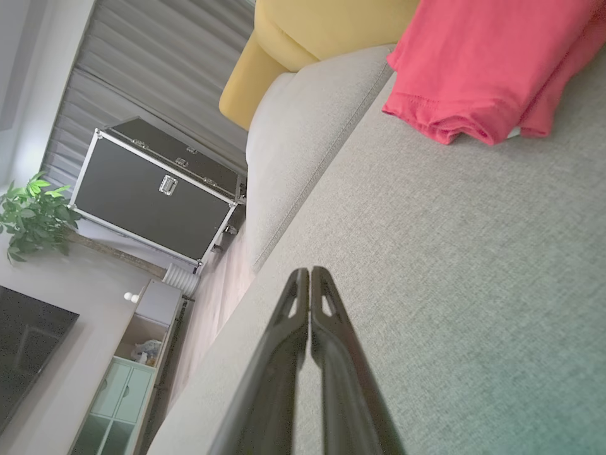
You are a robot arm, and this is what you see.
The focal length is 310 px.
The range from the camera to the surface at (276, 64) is 253.0cm.
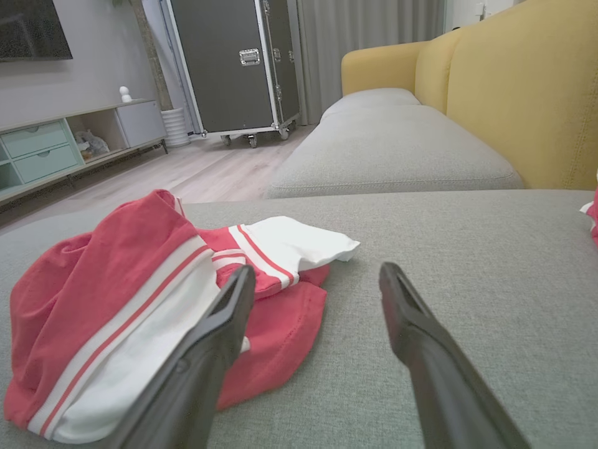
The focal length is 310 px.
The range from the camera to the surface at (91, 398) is 17.8cm.
